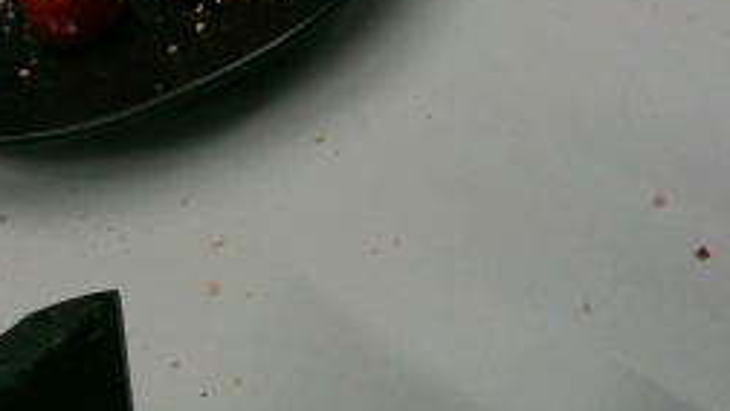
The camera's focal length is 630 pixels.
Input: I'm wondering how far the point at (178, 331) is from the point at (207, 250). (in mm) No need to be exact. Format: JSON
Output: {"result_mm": 22}
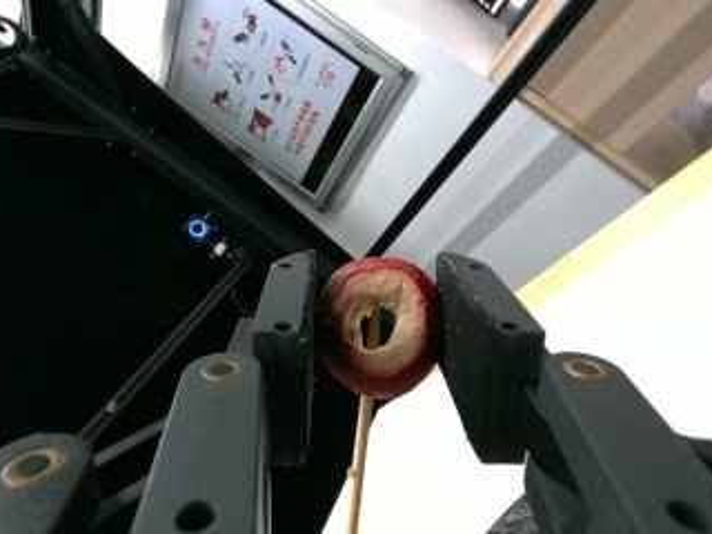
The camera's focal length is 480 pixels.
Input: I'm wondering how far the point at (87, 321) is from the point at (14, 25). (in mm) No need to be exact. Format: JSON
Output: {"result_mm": 950}
